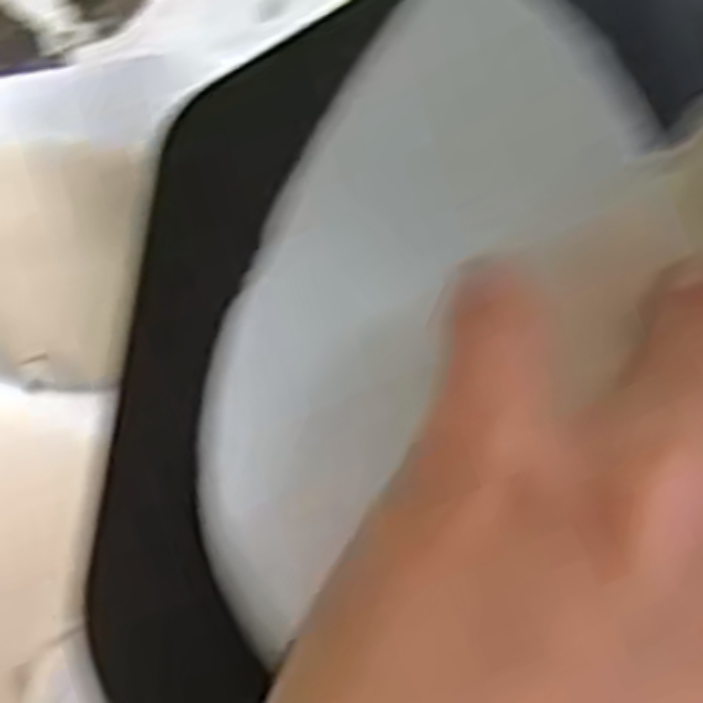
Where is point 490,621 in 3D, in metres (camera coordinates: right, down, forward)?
(0.015, 0.029, 0.139)

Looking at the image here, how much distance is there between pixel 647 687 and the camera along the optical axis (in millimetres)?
135

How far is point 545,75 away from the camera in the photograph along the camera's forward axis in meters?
0.234

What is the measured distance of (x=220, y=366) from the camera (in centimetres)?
21.5

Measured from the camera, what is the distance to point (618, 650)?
136mm

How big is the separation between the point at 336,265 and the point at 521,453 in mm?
74

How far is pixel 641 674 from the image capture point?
0.444 ft

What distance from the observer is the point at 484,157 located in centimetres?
22.3

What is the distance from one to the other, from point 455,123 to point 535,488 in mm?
94

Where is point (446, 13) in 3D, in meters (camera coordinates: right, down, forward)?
(0.017, -0.061, 0.238)

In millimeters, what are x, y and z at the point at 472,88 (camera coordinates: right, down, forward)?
(21, -46, 230)

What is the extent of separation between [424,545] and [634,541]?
0.077 ft

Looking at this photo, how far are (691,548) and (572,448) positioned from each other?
18 mm

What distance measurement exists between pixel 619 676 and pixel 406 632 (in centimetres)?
2.3

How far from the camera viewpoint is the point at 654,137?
24.5 centimetres

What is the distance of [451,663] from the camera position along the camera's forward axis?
0.452 feet

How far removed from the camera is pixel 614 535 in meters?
0.142
